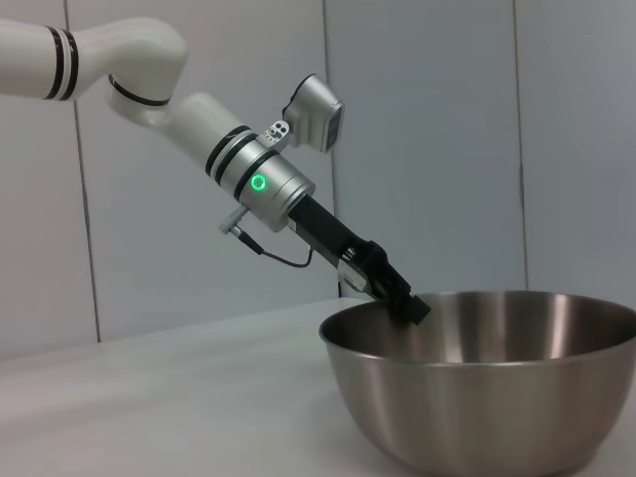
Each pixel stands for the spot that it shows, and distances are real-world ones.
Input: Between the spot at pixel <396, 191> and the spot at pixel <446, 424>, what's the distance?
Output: About 0.593 m.
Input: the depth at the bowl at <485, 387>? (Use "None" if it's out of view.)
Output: About 0.355 m.
